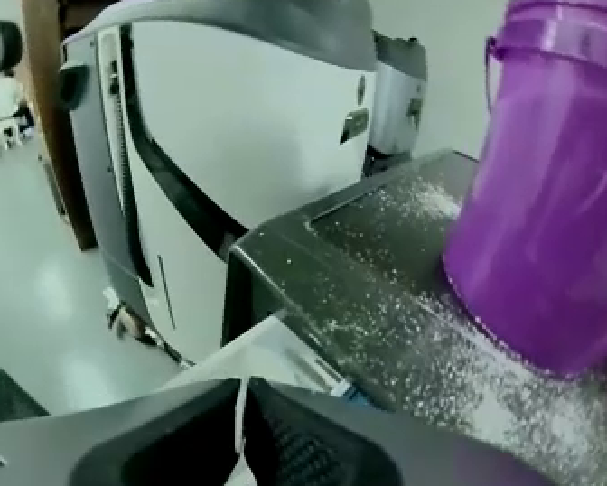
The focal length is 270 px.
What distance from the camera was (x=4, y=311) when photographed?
629mm

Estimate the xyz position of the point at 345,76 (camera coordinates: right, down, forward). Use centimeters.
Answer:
(7.2, -25.7, 39.3)

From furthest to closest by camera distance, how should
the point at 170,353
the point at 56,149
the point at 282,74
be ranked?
the point at 56,149
the point at 170,353
the point at 282,74

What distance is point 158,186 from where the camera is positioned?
0.404 metres

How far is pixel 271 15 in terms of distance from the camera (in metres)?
0.279

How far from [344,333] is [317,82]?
0.333 m

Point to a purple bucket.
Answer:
(604, 177)

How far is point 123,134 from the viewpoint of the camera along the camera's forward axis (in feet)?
1.270

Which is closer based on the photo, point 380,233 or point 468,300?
point 468,300

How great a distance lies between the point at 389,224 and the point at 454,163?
27.4 cm

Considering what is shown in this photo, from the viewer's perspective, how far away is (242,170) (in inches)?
14.66

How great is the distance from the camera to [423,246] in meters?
0.212

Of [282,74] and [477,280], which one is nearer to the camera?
[477,280]

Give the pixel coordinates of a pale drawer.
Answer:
[280, 353]

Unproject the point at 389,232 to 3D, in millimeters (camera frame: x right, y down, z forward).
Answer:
(69, -9, 218)

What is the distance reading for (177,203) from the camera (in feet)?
1.328

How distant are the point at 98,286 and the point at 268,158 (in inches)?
33.16

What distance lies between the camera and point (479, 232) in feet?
0.529

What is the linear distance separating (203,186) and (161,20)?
245 mm
